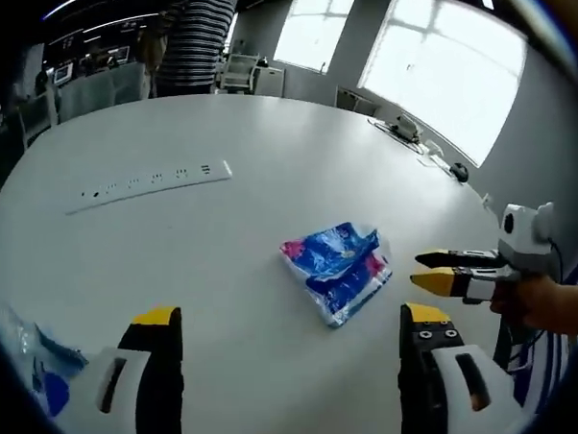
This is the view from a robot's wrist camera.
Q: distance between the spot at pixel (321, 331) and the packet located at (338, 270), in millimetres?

69 millimeters

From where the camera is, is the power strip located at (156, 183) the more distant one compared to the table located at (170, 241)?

yes

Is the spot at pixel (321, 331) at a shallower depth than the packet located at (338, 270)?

yes

